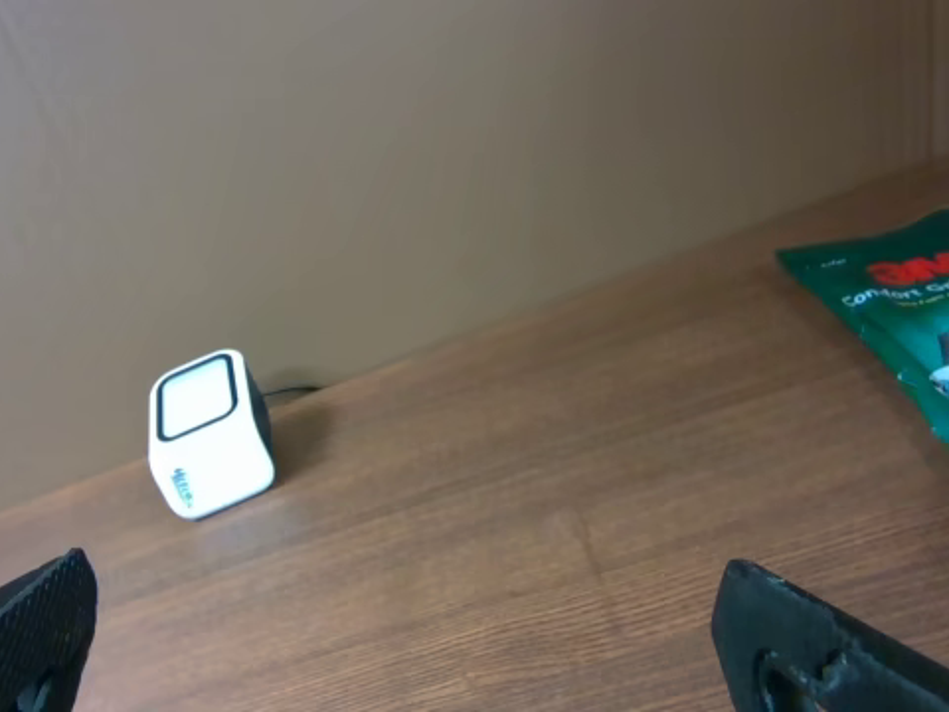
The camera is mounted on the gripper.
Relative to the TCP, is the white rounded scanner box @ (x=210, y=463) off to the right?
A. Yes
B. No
B
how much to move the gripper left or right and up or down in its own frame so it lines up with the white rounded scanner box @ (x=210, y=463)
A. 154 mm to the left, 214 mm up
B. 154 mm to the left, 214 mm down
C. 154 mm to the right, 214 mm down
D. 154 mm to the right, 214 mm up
B
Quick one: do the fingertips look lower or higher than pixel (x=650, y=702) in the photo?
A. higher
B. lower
A
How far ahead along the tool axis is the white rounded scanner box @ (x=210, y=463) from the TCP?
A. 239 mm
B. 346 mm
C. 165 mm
B
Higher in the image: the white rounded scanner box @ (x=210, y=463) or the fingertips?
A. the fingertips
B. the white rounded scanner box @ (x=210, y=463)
B
